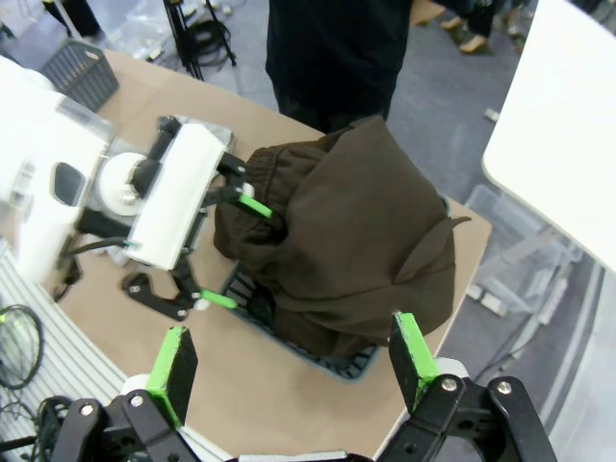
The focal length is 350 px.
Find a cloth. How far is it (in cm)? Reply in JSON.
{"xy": [311, 115], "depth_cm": 86.0}
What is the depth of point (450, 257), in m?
0.401
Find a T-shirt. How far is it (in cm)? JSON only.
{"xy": [334, 50], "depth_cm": 62.8}
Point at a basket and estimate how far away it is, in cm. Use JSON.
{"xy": [80, 76], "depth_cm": 63.2}
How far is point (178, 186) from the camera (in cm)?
17.1
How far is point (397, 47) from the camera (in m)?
0.633
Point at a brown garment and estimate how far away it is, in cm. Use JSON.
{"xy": [353, 249], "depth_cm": 36.2}
